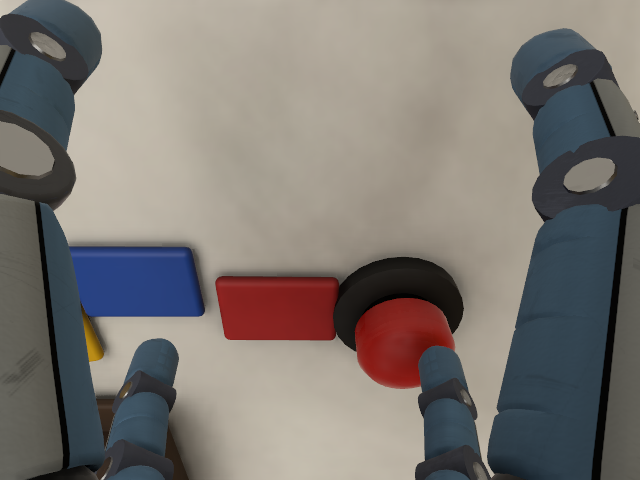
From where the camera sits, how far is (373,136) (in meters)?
0.179

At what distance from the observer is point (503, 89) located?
16.7 centimetres

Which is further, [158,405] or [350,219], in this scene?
[350,219]

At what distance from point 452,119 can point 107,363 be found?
0.264 metres

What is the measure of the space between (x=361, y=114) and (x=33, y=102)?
12.9cm

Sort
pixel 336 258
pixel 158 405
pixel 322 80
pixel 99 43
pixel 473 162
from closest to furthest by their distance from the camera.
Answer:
1. pixel 99 43
2. pixel 158 405
3. pixel 322 80
4. pixel 473 162
5. pixel 336 258

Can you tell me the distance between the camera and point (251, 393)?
293 mm

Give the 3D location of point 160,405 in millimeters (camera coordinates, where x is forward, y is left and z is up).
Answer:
(141, 56, -59)

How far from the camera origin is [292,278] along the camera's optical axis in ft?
0.730

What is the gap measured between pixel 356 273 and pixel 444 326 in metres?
0.054

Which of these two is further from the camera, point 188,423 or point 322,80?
point 188,423

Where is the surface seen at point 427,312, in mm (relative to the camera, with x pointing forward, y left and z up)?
(204, -55, -37)

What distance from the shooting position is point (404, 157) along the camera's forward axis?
0.607 feet

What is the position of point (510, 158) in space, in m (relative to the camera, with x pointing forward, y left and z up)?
(0.186, -0.089, 0.038)

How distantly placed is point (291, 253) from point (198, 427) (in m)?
0.194

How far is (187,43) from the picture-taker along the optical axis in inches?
6.15

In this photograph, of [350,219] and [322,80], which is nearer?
[322,80]

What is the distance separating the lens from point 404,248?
21.6 centimetres

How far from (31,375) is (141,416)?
0.103 metres

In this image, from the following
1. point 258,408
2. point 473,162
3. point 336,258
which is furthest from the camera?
point 258,408

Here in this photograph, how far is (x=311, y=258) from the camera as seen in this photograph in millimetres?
220

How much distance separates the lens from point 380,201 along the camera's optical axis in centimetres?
19.9
